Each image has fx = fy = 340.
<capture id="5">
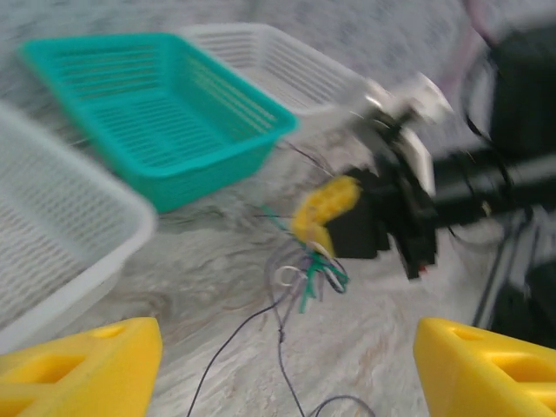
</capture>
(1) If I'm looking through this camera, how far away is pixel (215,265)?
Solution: 41.8 cm
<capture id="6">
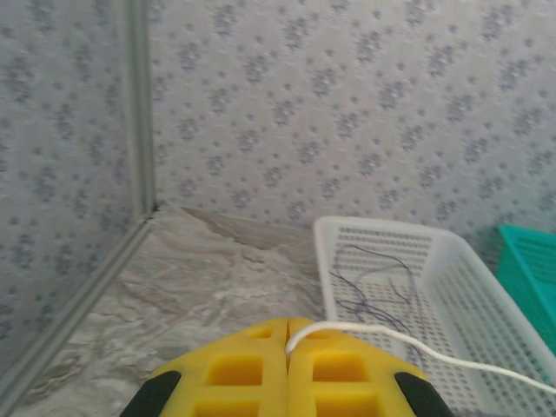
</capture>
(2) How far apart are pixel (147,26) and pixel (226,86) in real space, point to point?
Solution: 15.7 cm
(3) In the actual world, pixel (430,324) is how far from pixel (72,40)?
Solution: 64.9 cm
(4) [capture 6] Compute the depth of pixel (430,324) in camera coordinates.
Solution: 53.5 cm
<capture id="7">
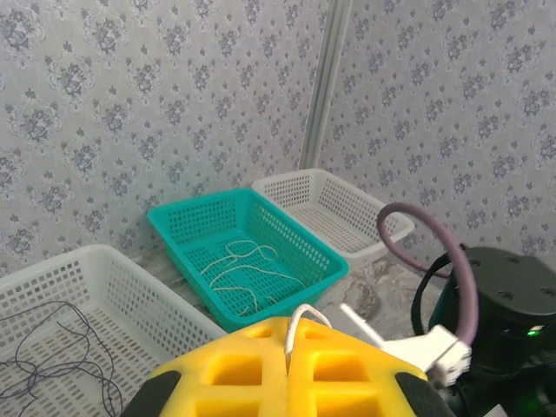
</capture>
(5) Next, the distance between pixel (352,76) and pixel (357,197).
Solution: 31.2 cm
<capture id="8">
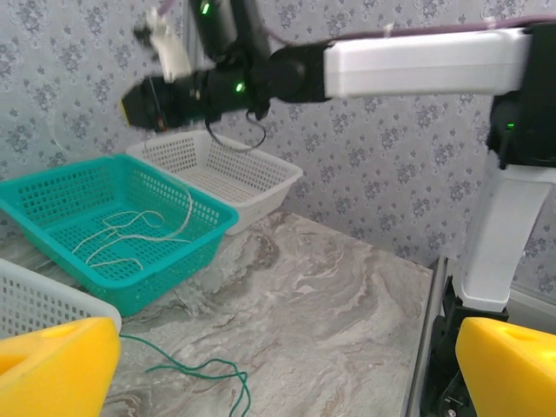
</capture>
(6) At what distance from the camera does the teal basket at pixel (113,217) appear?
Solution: 70.2 cm
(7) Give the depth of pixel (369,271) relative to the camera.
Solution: 69.2 cm
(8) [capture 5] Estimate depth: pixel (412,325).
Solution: 42.5 cm
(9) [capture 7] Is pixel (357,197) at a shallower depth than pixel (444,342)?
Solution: no
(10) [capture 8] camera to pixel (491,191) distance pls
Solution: 36.2 cm
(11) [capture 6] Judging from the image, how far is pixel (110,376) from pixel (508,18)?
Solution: 72.4 cm
